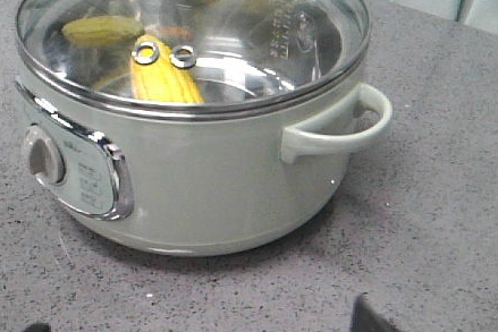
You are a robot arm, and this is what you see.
the round knob at pixel (43, 160) actual length (mm): 39
camera-nearest of the corn at pixel (78, 33) and the pot: pot
